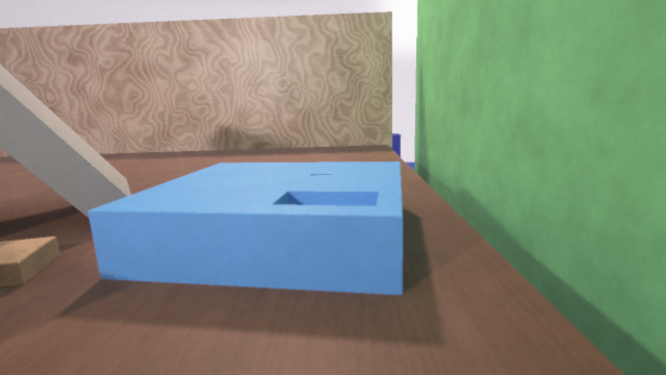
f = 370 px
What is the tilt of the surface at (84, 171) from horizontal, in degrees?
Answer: 90 deg
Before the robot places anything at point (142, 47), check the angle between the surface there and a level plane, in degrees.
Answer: 90 deg
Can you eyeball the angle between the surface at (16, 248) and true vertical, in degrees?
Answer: 90 deg
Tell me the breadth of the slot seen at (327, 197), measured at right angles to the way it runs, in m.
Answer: 0.037 m
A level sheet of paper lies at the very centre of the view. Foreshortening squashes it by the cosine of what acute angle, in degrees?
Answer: 77 deg
